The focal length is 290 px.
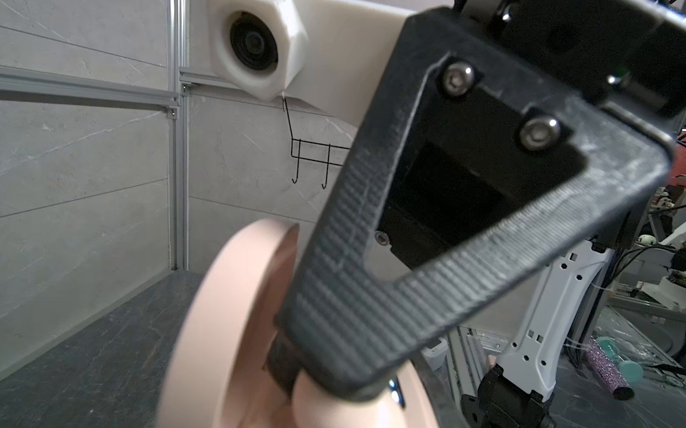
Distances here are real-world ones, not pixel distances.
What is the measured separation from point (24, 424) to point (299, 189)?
567mm

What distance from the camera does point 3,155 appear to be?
43.1 centimetres

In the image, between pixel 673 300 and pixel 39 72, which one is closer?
pixel 39 72

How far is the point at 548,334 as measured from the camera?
0.369 metres

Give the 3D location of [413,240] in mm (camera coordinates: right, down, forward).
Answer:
(24, 8, 100)

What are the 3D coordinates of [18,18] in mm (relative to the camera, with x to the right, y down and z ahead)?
(-471, -265, 415)

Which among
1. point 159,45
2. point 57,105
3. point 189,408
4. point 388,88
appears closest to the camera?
point 189,408

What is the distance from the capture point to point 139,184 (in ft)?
2.210

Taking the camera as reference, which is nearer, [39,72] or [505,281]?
[505,281]

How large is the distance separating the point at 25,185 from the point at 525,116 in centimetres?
67.9

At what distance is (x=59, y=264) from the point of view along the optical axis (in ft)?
1.756

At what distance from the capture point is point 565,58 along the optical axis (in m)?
0.070

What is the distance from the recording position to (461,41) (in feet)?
0.238

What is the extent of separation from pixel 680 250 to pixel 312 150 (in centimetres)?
78.3

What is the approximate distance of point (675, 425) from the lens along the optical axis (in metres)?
0.563

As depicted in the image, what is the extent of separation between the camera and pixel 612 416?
56.0 cm

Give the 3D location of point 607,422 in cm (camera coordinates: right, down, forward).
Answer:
(48.5, 35.9, 54.5)

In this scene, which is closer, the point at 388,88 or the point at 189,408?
the point at 189,408

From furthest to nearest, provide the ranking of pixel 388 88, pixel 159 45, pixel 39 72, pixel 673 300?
pixel 673 300
pixel 159 45
pixel 39 72
pixel 388 88

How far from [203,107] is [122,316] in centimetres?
47.9

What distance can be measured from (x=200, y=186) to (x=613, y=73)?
2.801 feet

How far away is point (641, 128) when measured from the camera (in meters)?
0.065

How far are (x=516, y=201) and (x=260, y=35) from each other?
0.099 meters
